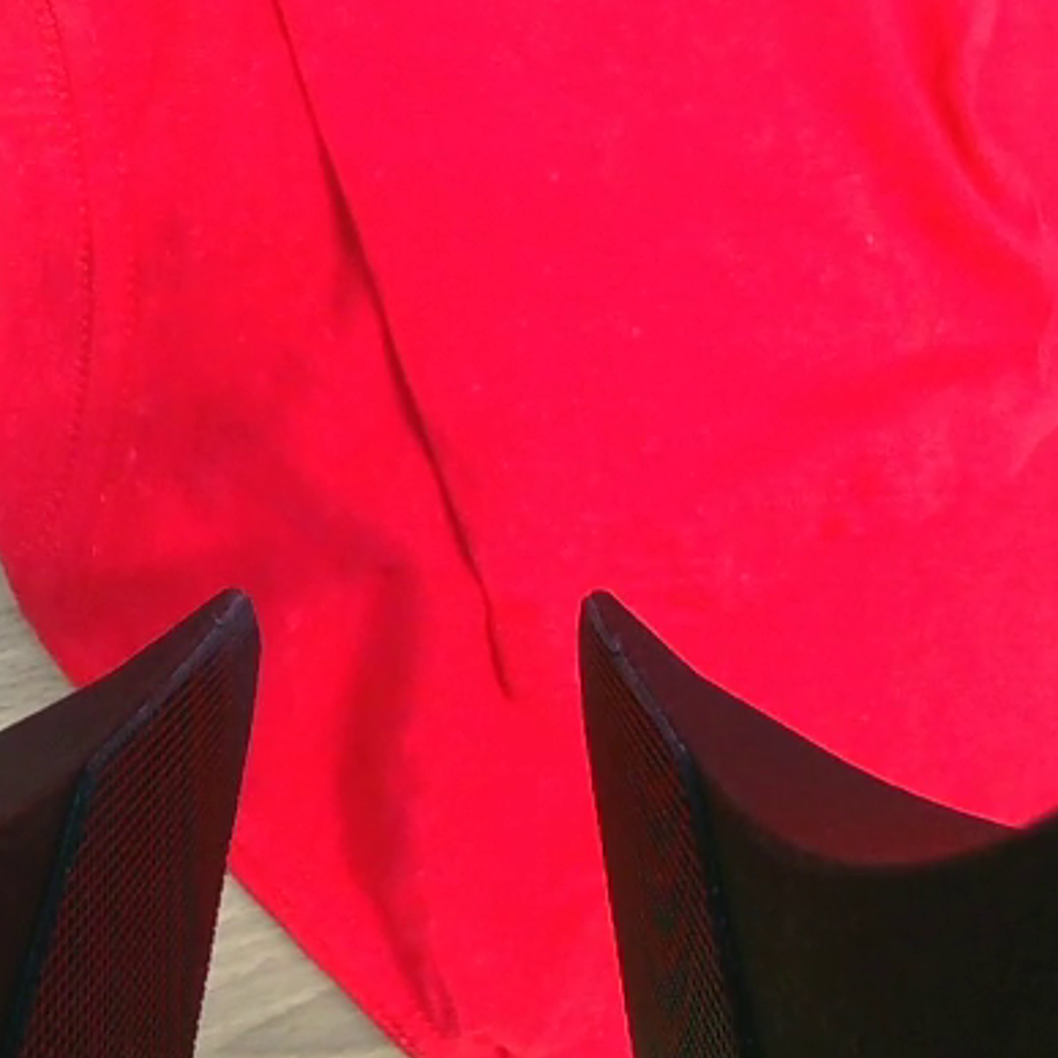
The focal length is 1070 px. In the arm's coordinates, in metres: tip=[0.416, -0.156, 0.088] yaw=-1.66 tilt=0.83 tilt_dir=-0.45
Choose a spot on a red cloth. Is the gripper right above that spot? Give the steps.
Red cloth: pixel (811, 271)
Going straight down, the gripper lands at: (303, 543)
Error right in the image ≈ 0.115 m
Error up in the image ≈ 0.055 m
Image right, in the arm's axes = (cos(yaw), sin(yaw)) = (cos(-1.66), sin(-1.66)) = (-0.089, -0.996)
Image up, in the arm's axes = (-sin(yaw), cos(yaw)) = (0.996, -0.089)
Move = error right × image right + error up × image up = 0.115 × (-0.089, -0.996) + 0.055 × (0.996, -0.089) = (0.045, -0.119) m
New position = tip + move = (0.416, -0.156) + (0.045, -0.119) = (0.461, -0.275) m
Length of the move = √(0.045² + (-0.119)²) = 0.127 m
Lined up (within 0.02 m)? 0.127 ≥ 0.02, so no
